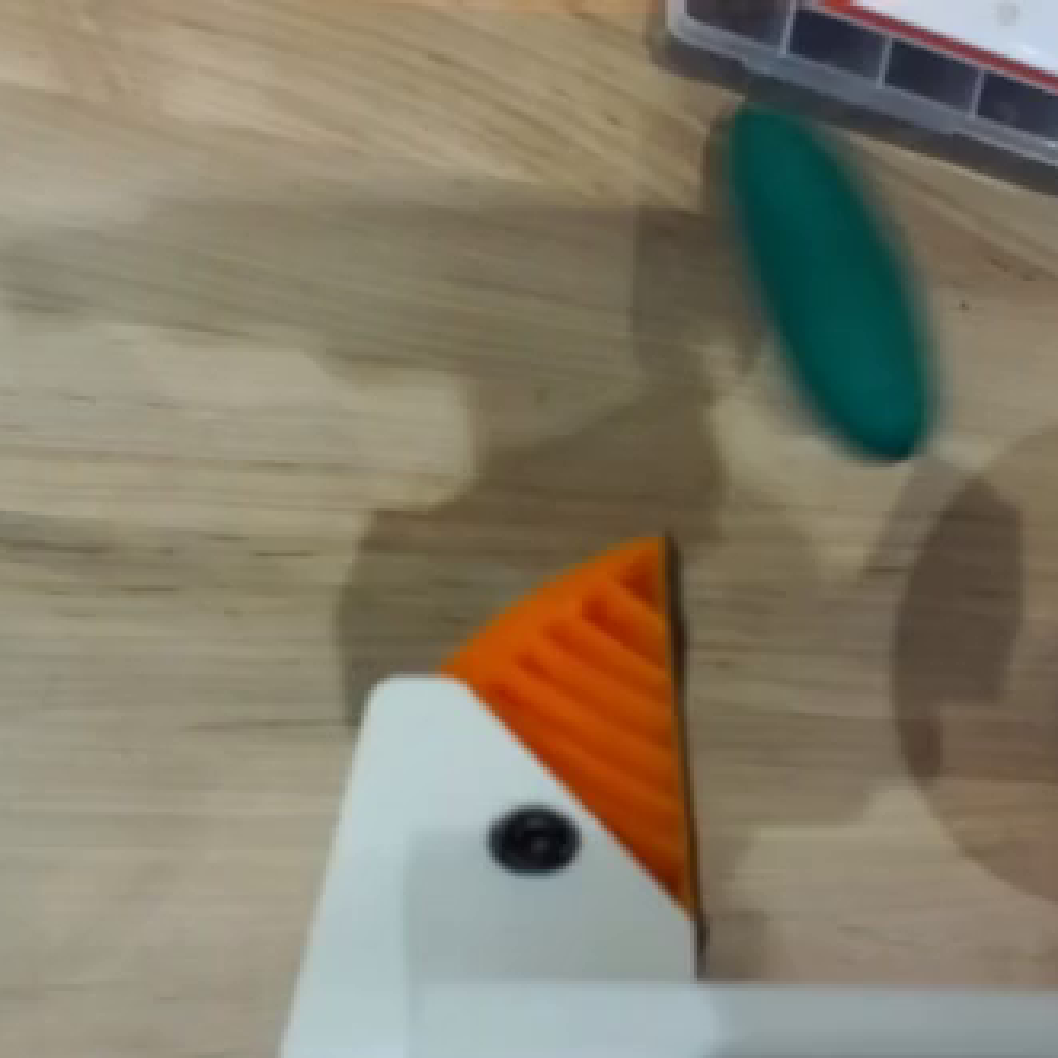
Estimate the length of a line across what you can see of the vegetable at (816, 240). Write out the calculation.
Real size ≈ 9.2 cm
Opposite edges: (760, 103), (906, 458)
Size in the image = √((906 − 760)² + (458 − 103)²) = 384 px
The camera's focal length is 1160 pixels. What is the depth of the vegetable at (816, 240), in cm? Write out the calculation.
Depth = focal length × real size ÷ size in the image = 1160 × 9.2 ÷ 384 = 27.8 cm
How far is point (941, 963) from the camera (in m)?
0.330
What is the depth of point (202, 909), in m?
0.278
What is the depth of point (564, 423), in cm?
29.1
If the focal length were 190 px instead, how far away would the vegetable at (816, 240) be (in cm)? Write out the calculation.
Depth = focal length × real size ÷ size in the image = 190 × 9.2 ÷ 384 = 4.6 cm
